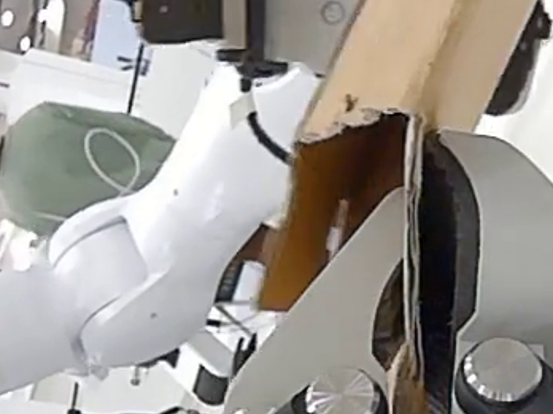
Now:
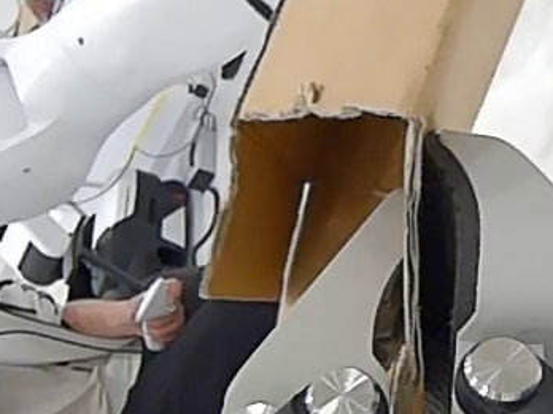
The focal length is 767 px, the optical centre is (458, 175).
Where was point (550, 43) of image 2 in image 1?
out of view
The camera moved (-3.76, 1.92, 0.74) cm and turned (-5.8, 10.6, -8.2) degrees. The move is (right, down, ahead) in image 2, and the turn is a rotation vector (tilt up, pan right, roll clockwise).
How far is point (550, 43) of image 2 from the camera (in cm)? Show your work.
Match in image 1: out of view, so can't triangulate
Depth by eye ≈ 45.5 cm
